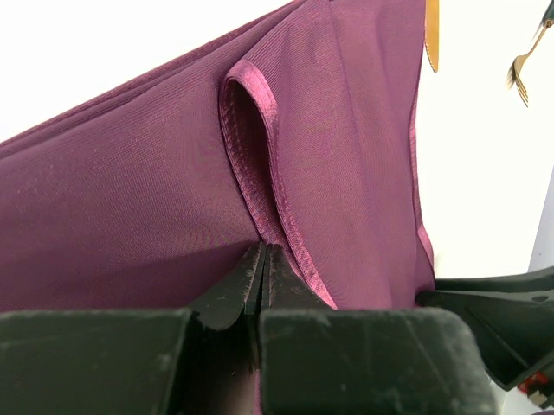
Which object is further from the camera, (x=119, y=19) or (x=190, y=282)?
(x=190, y=282)

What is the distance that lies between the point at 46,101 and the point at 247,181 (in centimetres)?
6.6

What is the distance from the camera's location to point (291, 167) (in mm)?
143

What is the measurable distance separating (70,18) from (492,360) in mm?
287

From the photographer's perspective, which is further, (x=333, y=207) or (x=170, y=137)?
(x=333, y=207)

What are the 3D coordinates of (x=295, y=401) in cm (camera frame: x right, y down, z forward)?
(0.1, 1.6, 2.8)

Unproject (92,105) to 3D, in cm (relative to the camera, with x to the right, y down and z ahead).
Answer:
(-5.2, -3.0, 9.4)

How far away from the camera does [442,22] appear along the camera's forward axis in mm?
209

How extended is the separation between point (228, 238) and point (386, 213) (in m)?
0.121

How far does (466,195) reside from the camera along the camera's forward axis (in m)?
0.305

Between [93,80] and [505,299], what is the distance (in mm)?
258

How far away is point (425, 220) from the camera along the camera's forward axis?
259mm

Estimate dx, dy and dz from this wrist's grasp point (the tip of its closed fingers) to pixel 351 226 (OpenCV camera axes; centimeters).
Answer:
(4.5, -0.9, 3.5)

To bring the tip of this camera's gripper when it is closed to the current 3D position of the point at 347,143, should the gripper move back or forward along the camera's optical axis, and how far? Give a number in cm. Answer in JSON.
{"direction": "forward", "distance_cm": 2.1}

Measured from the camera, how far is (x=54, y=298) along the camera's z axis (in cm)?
9.5

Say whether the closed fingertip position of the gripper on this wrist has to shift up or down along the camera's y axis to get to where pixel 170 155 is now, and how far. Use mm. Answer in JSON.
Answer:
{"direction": "up", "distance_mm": 34}

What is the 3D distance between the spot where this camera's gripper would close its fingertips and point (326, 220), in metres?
0.037

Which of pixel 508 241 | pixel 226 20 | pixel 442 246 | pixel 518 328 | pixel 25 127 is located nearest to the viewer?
pixel 25 127

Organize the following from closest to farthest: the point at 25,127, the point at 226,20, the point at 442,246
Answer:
1. the point at 25,127
2. the point at 226,20
3. the point at 442,246

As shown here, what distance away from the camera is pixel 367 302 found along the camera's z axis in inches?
8.33

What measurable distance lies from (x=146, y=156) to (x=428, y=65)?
18.7 centimetres

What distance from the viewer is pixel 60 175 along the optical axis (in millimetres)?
88

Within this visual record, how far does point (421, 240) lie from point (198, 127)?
20.0 cm

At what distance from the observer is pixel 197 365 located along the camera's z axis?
0.043 metres

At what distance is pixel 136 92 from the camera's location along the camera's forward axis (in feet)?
0.324

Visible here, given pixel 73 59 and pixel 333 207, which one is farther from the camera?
pixel 333 207

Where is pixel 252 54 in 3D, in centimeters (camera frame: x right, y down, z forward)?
(-0.9, -5.4, 11.5)
